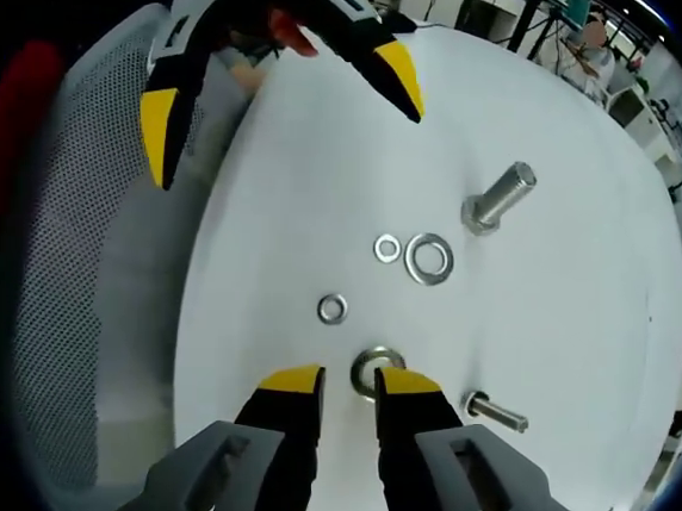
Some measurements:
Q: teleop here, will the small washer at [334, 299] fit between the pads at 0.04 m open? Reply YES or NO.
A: YES
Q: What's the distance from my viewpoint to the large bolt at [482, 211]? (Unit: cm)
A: About 15.3 cm
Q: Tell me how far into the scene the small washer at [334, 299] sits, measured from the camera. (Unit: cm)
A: About 15.9 cm
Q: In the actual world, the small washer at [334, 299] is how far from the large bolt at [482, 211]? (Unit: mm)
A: About 118 mm
